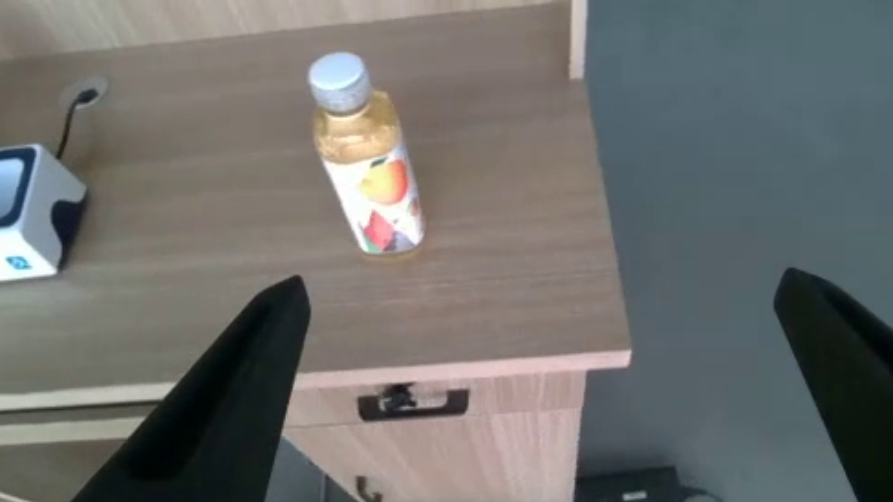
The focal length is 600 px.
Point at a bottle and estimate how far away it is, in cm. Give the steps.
Location: (361, 151)
Edges: (325, 165), (404, 143)
Size in the image = √((404 − 325)² + (165 − 143)²) = 82 px
Physical size ≈ 5.9 cm
Depth = focal length × physical size / size in the image = 600 × 5.9 / 82 = 43.2 cm
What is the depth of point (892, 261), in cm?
133.6
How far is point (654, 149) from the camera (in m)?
1.56
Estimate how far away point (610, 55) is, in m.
1.76
